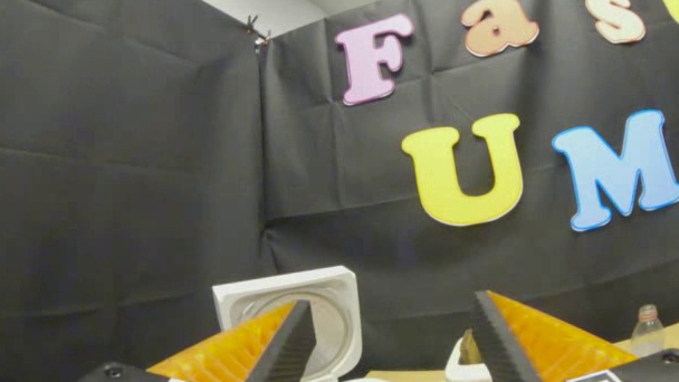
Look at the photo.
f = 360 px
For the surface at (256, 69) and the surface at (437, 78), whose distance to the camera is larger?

The surface at (256, 69).

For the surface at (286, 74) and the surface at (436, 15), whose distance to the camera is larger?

The surface at (286, 74).

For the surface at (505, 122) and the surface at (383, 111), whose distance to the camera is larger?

The surface at (383, 111).

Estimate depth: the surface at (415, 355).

993 millimetres.

